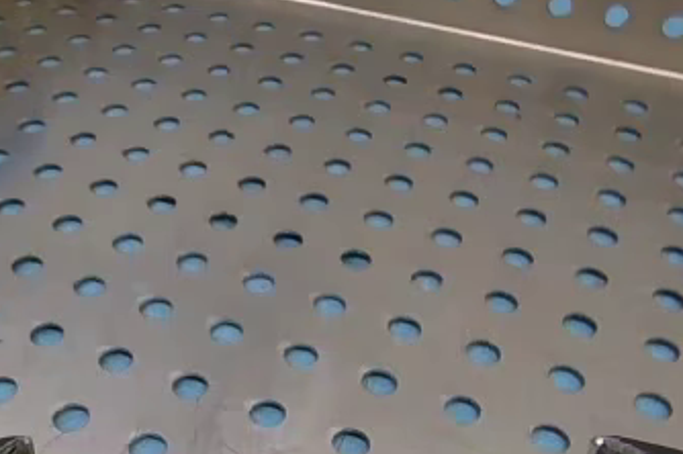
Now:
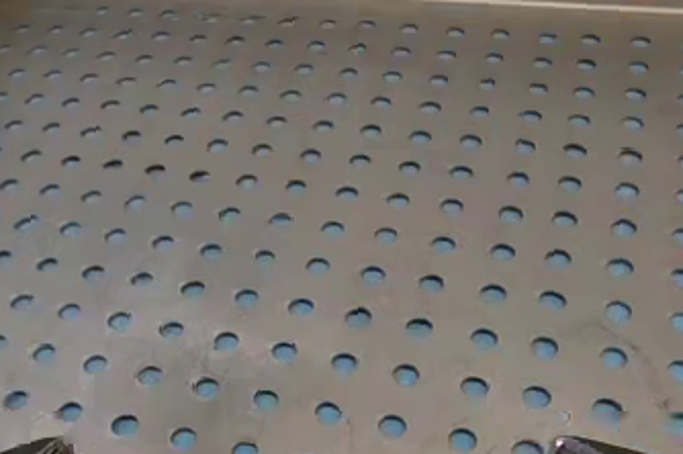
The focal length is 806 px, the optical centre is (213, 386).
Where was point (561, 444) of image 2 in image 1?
on the gripper
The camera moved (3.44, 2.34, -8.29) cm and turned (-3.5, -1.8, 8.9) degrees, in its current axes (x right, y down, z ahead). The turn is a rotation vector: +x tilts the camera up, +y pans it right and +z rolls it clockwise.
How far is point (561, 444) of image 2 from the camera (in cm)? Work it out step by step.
Same point in image 1: it moves with the camera, so can't triangulate
Depth by eye ≈ 10.3 cm
